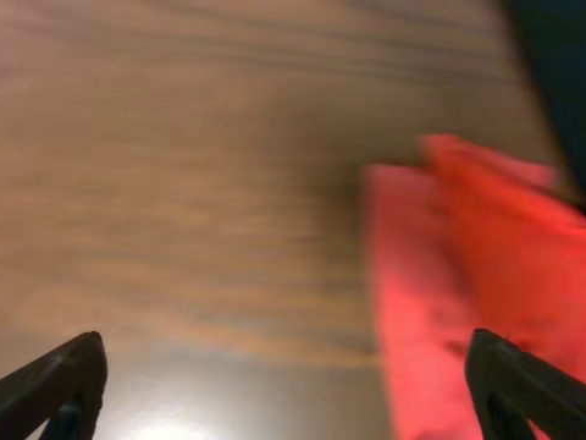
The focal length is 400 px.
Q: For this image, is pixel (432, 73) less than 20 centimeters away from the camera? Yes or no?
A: no
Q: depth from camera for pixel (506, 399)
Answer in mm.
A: roughly 81 millimeters
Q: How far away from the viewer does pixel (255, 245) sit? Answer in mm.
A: roughly 242 millimeters
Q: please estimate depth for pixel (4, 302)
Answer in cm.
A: roughly 23.6 centimeters
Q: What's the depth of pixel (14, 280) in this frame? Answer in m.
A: roughly 0.238 meters
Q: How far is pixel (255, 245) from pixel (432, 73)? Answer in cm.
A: roughly 16.3 centimeters
